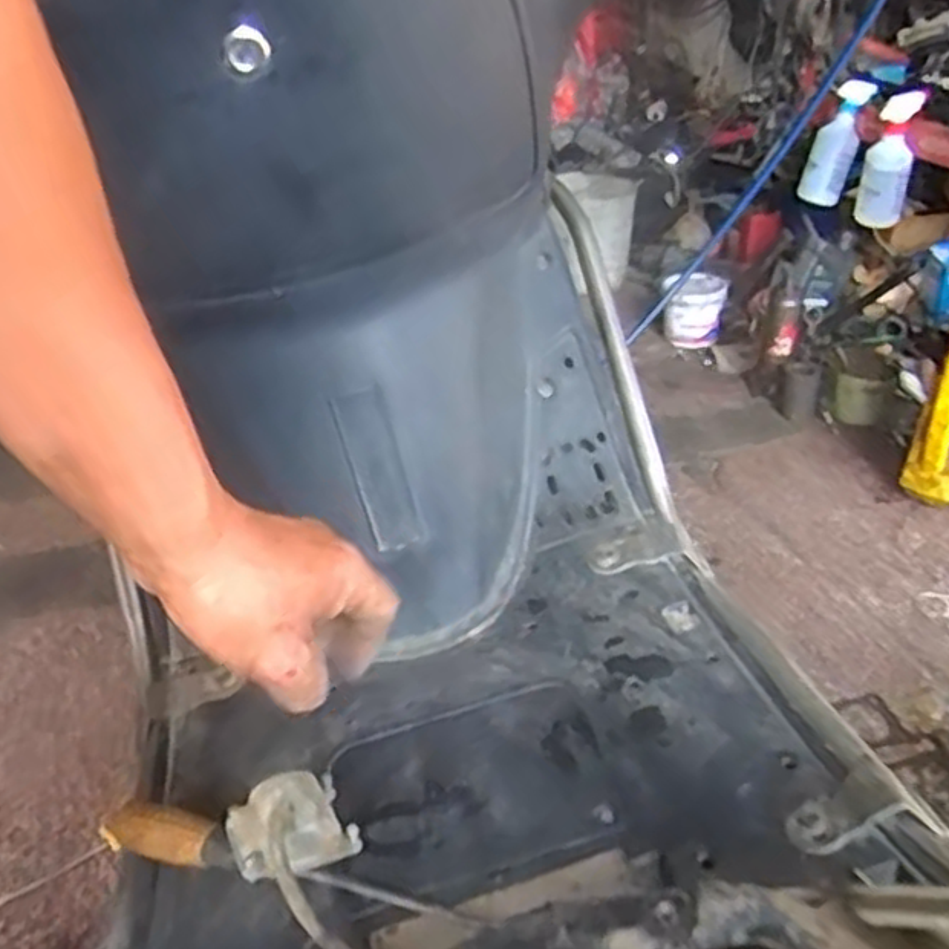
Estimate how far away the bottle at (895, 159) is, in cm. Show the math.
Edge pixels: (903, 89), (875, 231)
True size: about 25.9 cm
Apparent size = sqrt((903 - 875)^2 + (231 - 89)^2) = 145 px
Focal length: about 980 px
Distance = focal length * true size / apparent size = 980 * 25.9 / 145 = 175.0 cm
